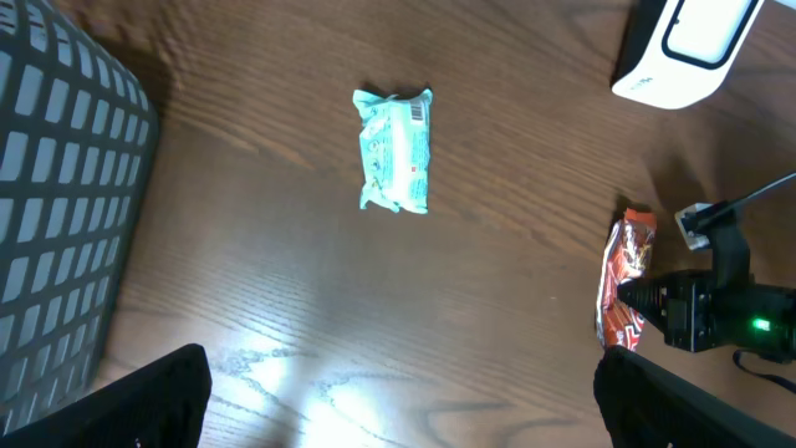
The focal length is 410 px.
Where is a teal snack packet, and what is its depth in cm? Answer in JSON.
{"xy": [396, 118], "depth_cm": 38.4}
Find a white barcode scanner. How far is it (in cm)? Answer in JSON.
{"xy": [687, 32], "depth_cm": 37.1}
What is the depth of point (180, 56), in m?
0.401
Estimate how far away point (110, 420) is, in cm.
6.6
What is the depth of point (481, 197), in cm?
43.7
